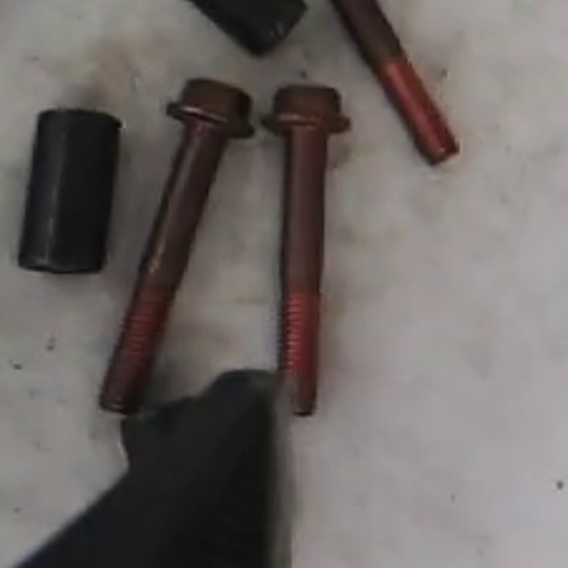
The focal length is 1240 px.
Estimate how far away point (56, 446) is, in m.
0.264
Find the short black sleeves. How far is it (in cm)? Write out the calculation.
Pixel: (71, 192)
Edges: (60, 272), (81, 110)
Size in pixels = sqrt((81 - 60)^2 + (272 - 110)^2) = 163 px
Physical size ≈ 3.5 cm
Distance = focal length * physical size / size in pixels = 1240 * 3.5 / 163 = 26.6 cm
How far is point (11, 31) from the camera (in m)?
0.285
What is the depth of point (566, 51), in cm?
32.1
